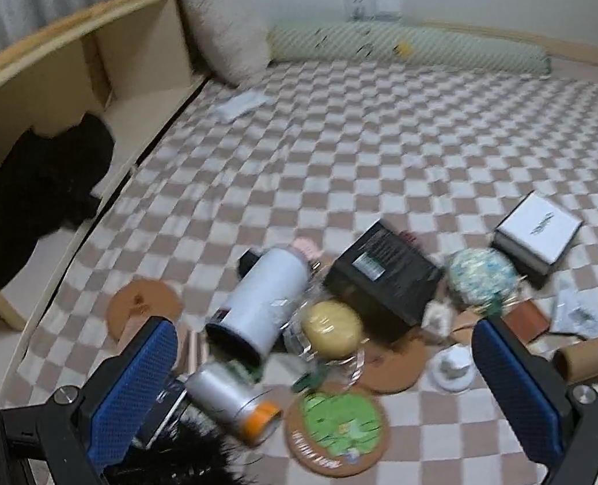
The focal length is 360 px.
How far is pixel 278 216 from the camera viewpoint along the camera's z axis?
50.4 cm

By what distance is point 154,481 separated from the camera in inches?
9.32

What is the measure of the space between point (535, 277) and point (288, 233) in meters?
0.335

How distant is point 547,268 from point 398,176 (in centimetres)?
28.2

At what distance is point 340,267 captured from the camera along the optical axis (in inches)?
13.47

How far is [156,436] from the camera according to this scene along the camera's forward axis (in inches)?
10.77

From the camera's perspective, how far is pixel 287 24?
2.980ft

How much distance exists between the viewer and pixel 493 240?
41.4 cm

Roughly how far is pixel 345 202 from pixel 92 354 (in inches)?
15.92

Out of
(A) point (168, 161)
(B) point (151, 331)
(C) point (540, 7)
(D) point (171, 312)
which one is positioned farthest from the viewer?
(C) point (540, 7)

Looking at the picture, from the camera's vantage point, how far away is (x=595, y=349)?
0.833 ft

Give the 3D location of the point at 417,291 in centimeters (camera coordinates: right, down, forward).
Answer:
(12.1, 5.1, 34.7)

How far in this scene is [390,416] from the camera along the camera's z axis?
0.308 meters

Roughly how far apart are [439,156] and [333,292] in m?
0.369

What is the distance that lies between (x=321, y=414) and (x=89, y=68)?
92.1 centimetres

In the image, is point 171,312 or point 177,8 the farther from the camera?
point 177,8

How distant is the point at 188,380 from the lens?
0.307 m

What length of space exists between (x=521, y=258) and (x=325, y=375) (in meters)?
0.279

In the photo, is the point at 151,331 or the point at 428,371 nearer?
the point at 151,331

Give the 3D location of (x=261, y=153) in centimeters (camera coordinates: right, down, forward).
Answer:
(-6.8, -15.7, 61.2)

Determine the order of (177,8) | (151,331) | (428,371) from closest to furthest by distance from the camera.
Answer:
1. (151,331)
2. (428,371)
3. (177,8)

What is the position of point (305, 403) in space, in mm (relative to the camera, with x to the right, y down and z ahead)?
(5, 155, 316)

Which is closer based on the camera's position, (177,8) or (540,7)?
(177,8)
